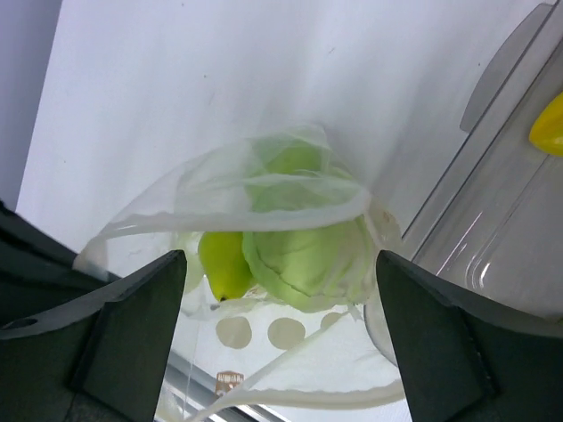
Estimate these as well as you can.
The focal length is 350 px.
Tell me the distance from the viewpoint to the surface at (x=152, y=271). In cm, please.
=> 11.7 centimeters.
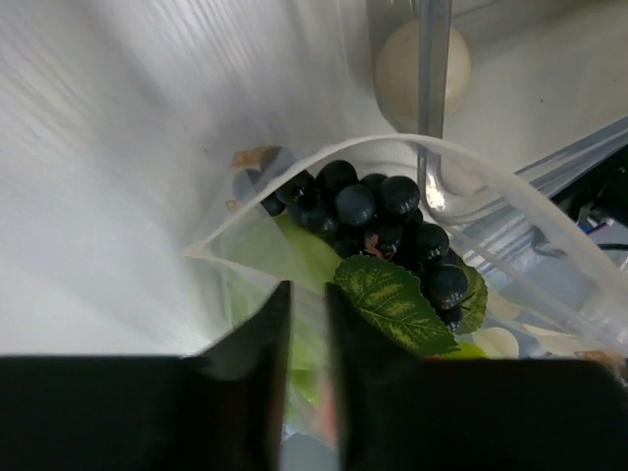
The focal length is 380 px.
Tell me the distance from the viewpoint to the surface at (x=284, y=201). In cm, please.
=> 17.9 centimeters.
